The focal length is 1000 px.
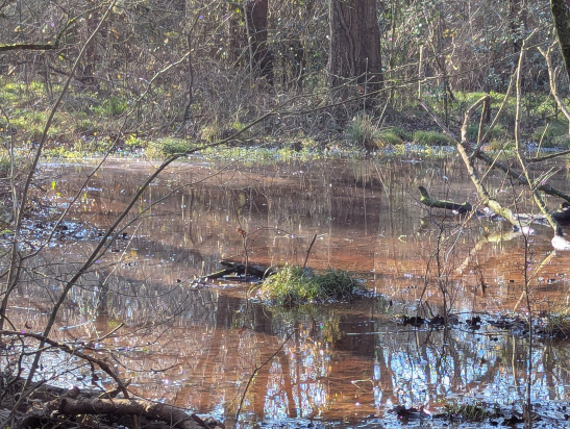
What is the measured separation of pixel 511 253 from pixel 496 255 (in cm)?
20

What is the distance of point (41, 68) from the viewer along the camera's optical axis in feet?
31.5

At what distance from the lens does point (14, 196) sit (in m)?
4.54

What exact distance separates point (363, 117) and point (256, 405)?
13.2 metres

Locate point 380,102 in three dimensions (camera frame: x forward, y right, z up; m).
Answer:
(19.15, 1.85, 2.14)

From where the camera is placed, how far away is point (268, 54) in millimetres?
20711

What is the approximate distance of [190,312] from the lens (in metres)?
8.47

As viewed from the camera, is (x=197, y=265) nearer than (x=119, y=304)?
No

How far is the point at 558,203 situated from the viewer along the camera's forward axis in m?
13.4

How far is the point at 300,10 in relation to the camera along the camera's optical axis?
20.2 meters

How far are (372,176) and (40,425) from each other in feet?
40.1

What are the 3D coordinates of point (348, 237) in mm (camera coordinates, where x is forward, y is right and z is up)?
(11977, 768, -281)

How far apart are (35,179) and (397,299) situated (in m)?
6.32

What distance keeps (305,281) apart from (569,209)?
14.1 feet

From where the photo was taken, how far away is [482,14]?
865 inches

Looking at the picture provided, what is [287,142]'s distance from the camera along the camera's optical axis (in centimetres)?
1761

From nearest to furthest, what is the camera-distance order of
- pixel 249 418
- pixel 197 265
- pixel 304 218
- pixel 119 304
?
pixel 249 418 < pixel 119 304 < pixel 197 265 < pixel 304 218

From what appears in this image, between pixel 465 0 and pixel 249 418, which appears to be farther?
pixel 465 0

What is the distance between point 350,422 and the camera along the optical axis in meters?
5.97

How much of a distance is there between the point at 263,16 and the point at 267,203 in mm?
8729

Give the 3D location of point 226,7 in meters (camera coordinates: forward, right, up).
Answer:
(8.57, -0.46, 1.72)

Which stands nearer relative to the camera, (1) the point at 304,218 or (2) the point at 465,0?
(1) the point at 304,218

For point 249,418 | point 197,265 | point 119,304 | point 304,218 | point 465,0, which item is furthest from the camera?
point 465,0
